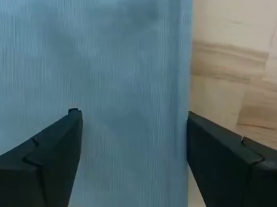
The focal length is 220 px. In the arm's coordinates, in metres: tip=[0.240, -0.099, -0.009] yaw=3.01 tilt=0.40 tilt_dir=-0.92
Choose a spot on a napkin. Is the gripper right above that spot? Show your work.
Napkin: at (84, 44)
Going straight down, the gripper lands at: (138, 121)
Offset right in the image ≈ -0.029 m
Offset up in the image ≈ 0.038 m
Image right, in the arm's axes = (cos(yaw), sin(yaw)) = (cos(3.01), sin(3.01)) = (-0.991, 0.131)
Image up, in the arm's axes = (-sin(yaw), cos(yaw)) = (-0.131, -0.991)
Move = offset right · image right + offset up · image up = -0.029 · (-0.991, 0.131) + 0.038 · (-0.131, -0.991) = (0.024, -0.041) m
New position = tip + move = (0.240, -0.099) + (0.024, -0.041) = (0.264, -0.140) m
Length of the move = √(0.024² + (-0.041)²) = 0.048 m
Lined up (within 0.02 m)? 0.048 ≥ 0.02, so no
